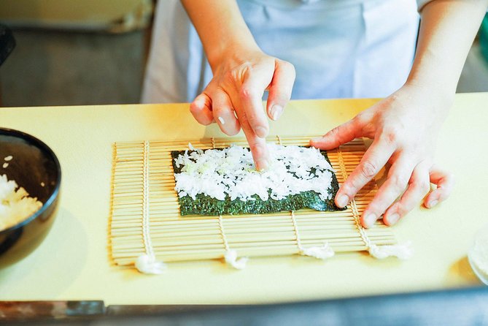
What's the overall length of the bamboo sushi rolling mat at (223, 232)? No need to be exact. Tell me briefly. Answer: Around 0.27 metres long.
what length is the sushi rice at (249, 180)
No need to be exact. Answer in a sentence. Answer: My estimate is 0.16 metres.
